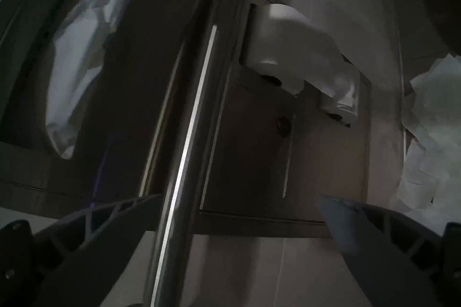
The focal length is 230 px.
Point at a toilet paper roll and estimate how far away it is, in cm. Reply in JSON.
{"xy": [289, 50], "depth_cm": 36.4}
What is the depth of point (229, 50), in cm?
27.8
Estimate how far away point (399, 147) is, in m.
0.792
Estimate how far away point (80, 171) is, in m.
0.225
